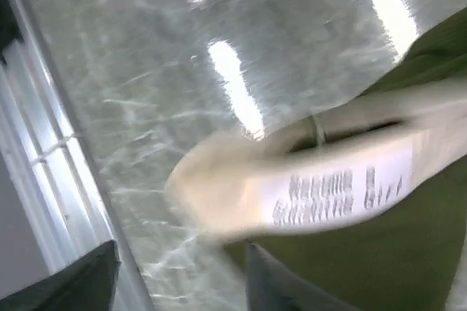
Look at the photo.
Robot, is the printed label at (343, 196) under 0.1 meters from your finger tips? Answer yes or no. Yes
